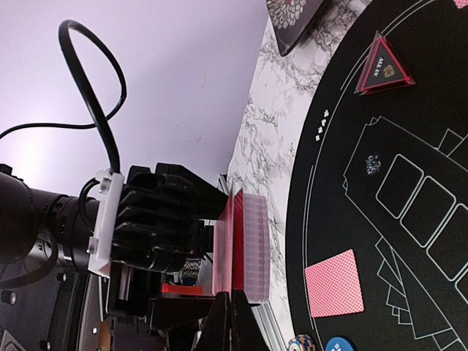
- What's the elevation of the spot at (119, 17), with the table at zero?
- 32.4 cm
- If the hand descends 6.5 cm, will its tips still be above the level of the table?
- yep
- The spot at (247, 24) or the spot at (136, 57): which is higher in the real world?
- the spot at (136, 57)
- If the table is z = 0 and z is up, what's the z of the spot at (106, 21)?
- 35.4 cm
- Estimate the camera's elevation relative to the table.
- 18.5 cm
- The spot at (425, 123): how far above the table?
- 0.0 cm
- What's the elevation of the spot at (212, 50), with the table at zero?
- 9.7 cm
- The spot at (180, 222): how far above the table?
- 17.6 cm
